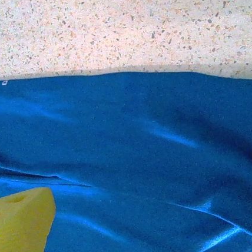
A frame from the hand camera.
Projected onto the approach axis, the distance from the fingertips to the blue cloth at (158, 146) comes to 10 cm.
